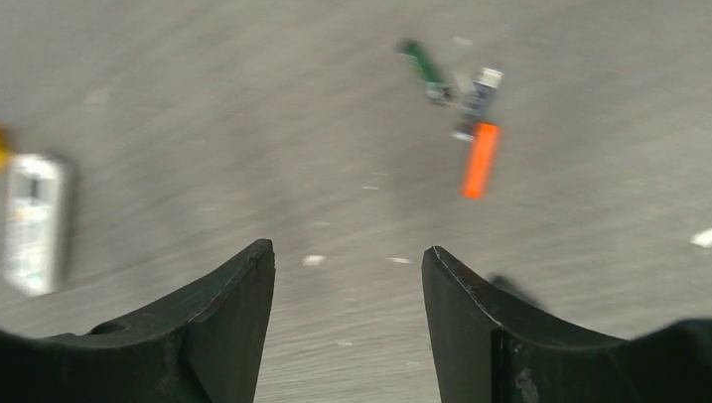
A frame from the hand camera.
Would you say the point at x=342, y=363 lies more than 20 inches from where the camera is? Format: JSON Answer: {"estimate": false}
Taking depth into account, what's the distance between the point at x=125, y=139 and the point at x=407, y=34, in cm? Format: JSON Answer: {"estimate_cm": 25.9}
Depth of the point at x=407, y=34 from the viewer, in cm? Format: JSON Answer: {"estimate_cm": 26.1}
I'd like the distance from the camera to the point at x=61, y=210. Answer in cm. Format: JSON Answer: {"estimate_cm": 39.6}
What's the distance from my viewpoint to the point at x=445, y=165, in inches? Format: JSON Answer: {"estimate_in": 10.3}
